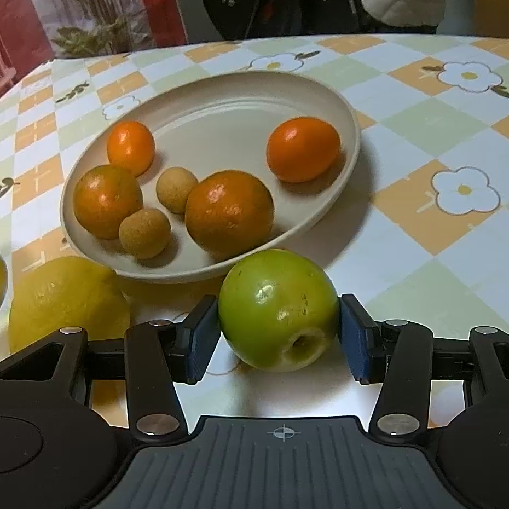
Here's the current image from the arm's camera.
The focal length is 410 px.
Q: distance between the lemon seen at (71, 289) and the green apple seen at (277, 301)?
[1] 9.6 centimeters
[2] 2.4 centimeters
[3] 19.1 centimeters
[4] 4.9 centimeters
[1]
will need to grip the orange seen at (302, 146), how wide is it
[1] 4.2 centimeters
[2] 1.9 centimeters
[1]
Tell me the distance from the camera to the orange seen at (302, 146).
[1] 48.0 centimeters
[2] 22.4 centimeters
[2]
